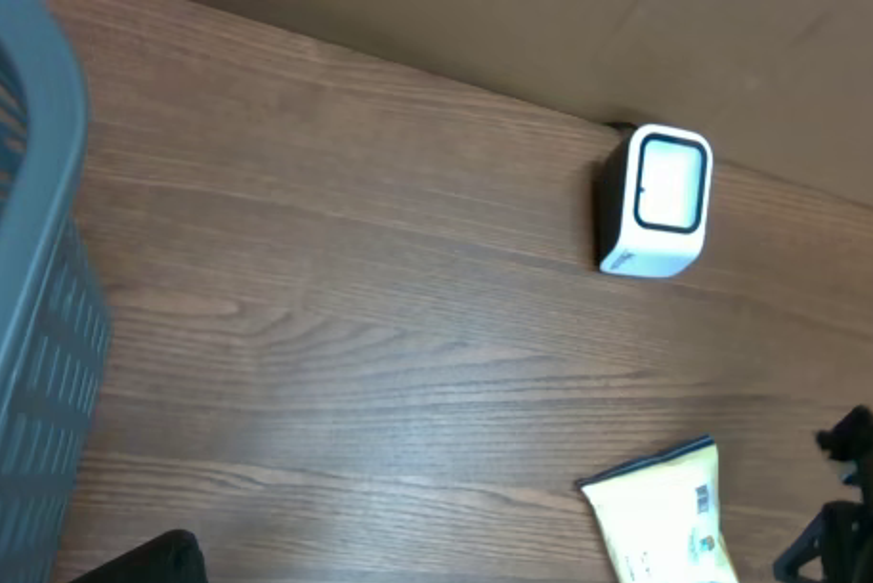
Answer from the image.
* **jaws-to-basket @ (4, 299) translation:** 16.2 cm left, then 0.0 cm up, then 11.0 cm forward
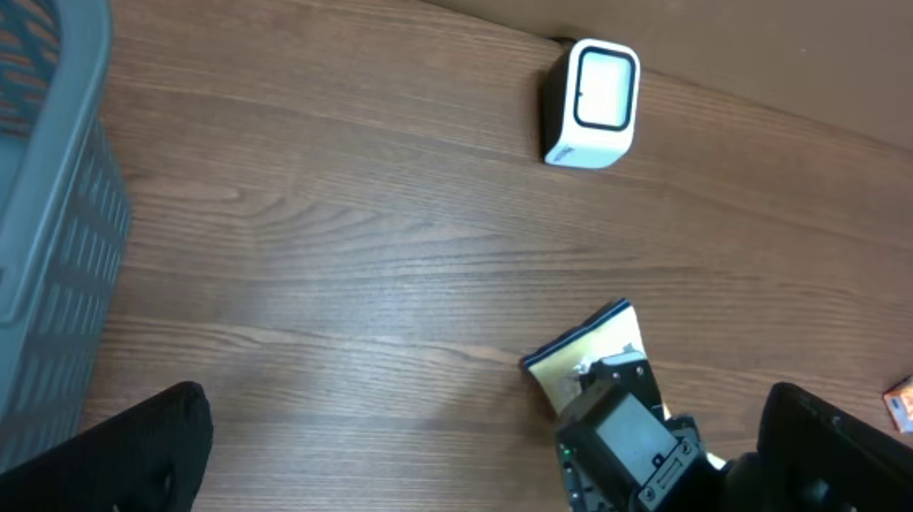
* **jaws-to-basket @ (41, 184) translation:** 16.2 cm left, then 0.1 cm up, then 11.0 cm forward
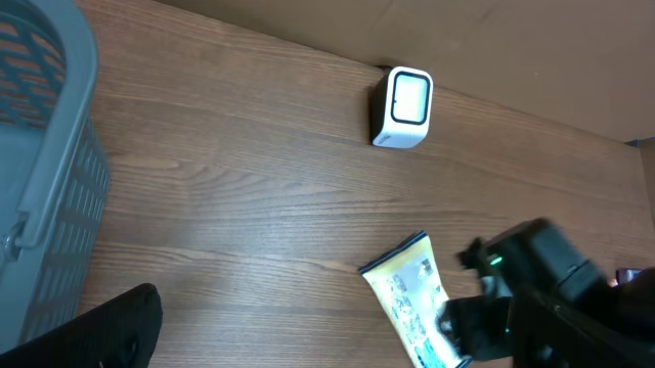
* **jaws-to-basket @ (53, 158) translation:** 16.2 cm left, then 0.1 cm up, then 11.0 cm forward
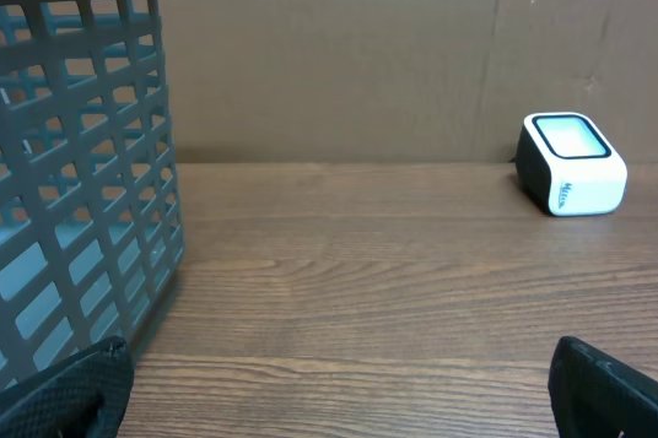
* **jaws-to-basket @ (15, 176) translation:** 12.8 cm left, then 1.8 cm up, then 7.9 cm forward
